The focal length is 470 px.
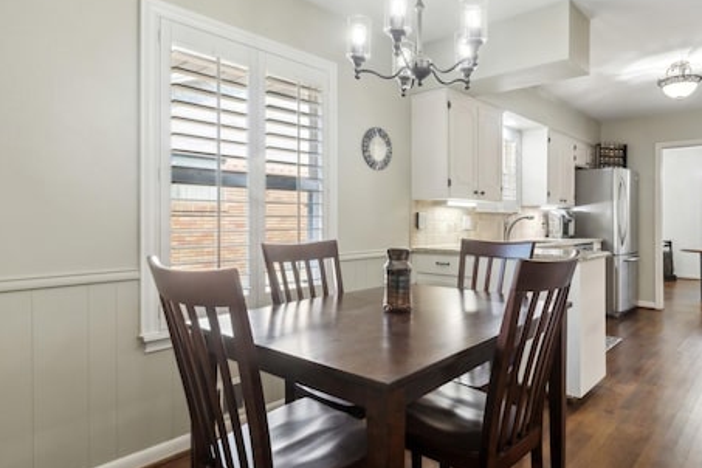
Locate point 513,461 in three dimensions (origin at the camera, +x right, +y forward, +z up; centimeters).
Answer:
(54, 154, -74)

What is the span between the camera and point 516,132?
512 centimetres

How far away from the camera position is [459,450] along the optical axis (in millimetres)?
1480

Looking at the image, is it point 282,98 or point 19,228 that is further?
point 282,98

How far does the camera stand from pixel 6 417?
6.52 feet

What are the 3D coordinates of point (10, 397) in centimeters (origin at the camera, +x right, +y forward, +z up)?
(-132, 199, -63)

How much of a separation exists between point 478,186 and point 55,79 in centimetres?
299

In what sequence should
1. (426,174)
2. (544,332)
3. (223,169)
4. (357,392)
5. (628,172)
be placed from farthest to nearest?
(628,172), (426,174), (223,169), (544,332), (357,392)

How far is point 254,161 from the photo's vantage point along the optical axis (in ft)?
8.84

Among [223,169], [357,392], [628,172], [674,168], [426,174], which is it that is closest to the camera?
[357,392]

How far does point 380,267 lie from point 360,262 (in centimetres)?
23

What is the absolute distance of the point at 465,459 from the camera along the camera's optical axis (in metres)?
1.47

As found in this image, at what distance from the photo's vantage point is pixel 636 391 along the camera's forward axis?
309 centimetres

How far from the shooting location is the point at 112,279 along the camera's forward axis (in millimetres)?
2223

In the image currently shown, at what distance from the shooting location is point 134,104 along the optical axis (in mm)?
2249

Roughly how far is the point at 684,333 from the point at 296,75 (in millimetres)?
4535

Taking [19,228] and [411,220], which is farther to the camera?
[411,220]

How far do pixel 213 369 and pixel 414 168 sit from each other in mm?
2650

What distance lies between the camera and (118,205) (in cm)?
222

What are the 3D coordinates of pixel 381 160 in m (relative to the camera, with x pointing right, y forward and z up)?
(0.24, 3.47, 0.56)

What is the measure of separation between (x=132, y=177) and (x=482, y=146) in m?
2.78

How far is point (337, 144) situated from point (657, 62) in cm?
297

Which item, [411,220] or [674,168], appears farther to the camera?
[674,168]
